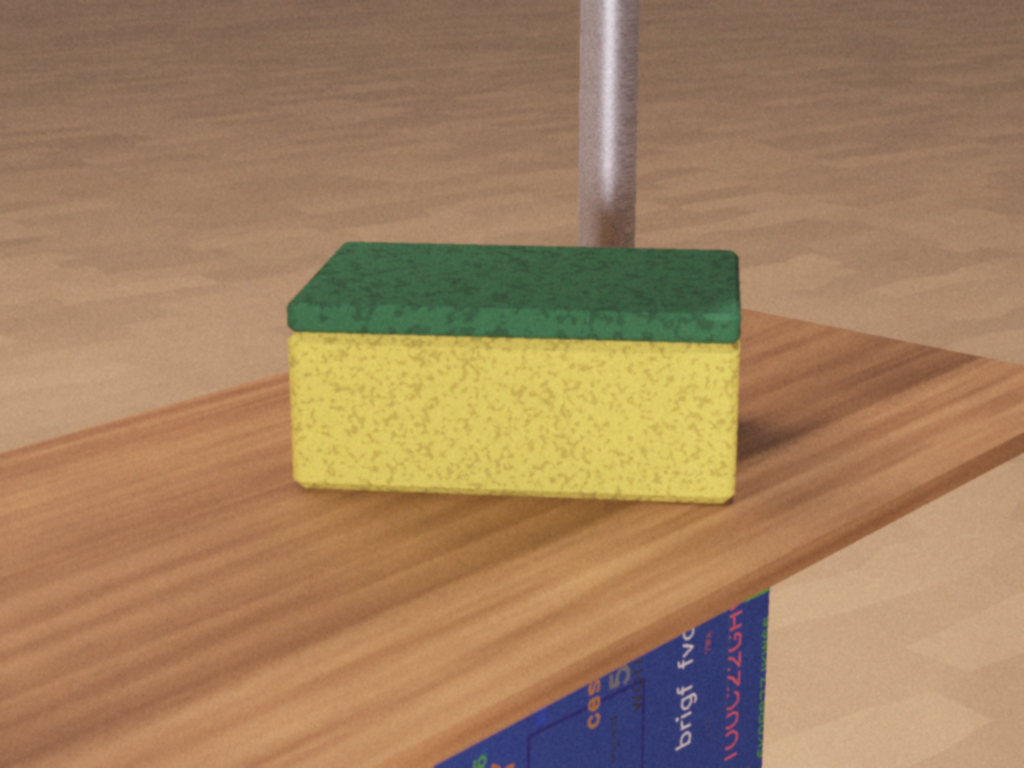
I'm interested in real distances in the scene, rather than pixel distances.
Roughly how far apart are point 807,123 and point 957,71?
0.633 m

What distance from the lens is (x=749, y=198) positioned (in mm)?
1927

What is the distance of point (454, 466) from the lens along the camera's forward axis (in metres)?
0.362

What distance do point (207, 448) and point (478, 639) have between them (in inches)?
4.51

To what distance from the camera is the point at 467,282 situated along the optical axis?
1.223 feet

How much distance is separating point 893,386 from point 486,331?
128mm

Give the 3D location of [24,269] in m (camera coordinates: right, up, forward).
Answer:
(-0.437, 0.103, 1.620)

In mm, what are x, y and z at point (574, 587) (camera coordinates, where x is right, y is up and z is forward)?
(11, -36, 320)

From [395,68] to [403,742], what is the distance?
2785mm

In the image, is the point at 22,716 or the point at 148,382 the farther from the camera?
the point at 148,382

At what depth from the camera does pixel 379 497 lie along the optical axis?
36.4 cm

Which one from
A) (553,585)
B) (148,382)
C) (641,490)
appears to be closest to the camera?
(553,585)

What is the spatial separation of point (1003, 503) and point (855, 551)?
0.123 m

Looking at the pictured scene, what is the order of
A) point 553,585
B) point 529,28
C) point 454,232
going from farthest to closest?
point 529,28 > point 454,232 > point 553,585

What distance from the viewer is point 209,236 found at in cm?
175.1

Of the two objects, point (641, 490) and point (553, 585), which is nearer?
point (553, 585)

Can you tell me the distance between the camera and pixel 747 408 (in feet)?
1.376

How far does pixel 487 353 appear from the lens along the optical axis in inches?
13.95

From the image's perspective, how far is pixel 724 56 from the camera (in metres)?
3.136

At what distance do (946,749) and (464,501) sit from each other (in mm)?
473

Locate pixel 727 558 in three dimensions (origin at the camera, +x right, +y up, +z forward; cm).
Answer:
(4.0, -3.2, 33.3)

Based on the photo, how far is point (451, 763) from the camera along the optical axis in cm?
35.3
